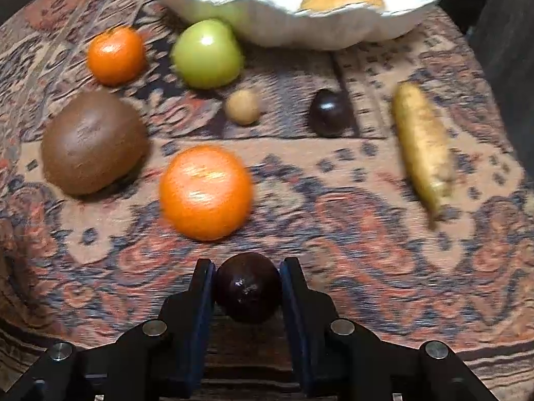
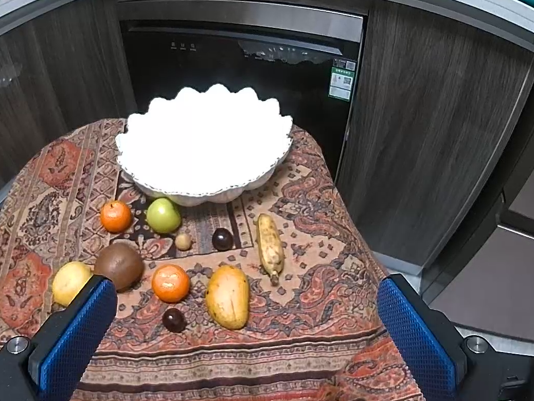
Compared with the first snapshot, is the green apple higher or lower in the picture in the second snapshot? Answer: Lower.
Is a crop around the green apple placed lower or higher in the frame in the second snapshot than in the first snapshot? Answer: Lower.
